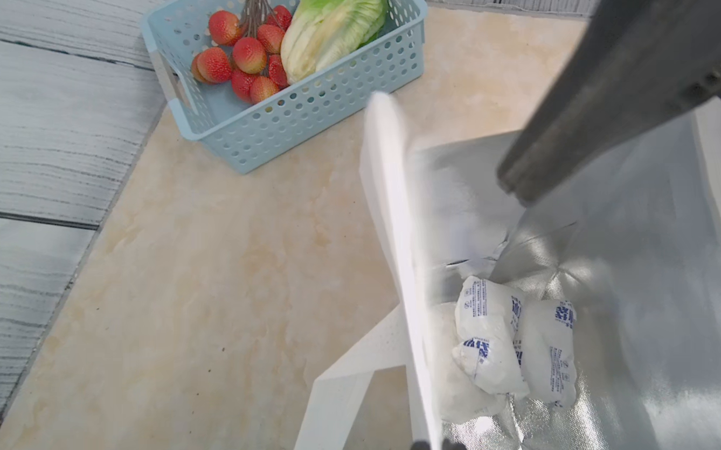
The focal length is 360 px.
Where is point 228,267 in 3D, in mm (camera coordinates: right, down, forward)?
(-140, 46, 434)

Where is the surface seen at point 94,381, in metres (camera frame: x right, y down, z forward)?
(-0.266, 0.152, 0.420)

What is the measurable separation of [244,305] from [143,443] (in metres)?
0.148

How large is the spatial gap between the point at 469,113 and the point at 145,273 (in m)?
0.416

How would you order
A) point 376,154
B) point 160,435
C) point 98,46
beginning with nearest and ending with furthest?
point 376,154 < point 160,435 < point 98,46

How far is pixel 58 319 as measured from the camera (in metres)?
0.457

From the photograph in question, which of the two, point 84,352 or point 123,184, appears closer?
point 84,352

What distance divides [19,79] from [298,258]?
1.054 feet

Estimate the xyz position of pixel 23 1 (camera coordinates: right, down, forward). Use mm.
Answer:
(-327, -208, 440)

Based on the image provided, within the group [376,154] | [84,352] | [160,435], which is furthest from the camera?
[84,352]

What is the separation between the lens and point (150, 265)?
459mm

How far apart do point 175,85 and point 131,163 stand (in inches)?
4.91

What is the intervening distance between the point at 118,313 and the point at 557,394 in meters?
0.459

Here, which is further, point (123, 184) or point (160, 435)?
point (123, 184)

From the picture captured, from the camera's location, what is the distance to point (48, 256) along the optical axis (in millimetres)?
458

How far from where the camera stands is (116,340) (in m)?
0.432

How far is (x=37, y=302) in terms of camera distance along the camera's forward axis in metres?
0.451

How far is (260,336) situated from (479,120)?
0.340 metres

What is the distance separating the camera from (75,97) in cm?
47.7

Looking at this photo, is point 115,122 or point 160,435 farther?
point 115,122

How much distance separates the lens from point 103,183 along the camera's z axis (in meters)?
0.500

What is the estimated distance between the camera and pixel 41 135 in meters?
0.454

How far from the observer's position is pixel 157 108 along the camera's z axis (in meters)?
0.545
